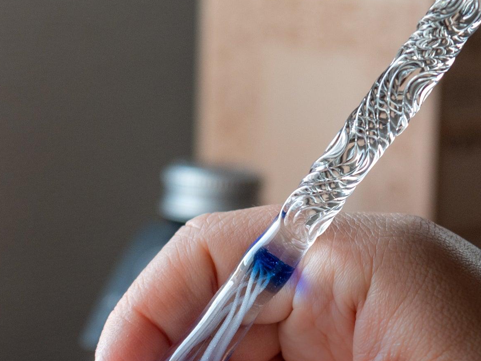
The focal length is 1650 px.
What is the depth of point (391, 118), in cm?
34.5
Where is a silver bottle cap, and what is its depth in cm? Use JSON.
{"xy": [205, 189], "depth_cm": 50.7}
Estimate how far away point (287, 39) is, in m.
0.59
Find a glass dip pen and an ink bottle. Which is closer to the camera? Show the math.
Glass dip pen: pixel (285, 243), depth ≈ 35.7 cm
Ink bottle: pixel (174, 213), depth ≈ 51.5 cm
Depths: 35.7 < 51.5
Closer: glass dip pen
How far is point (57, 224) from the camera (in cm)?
62.4
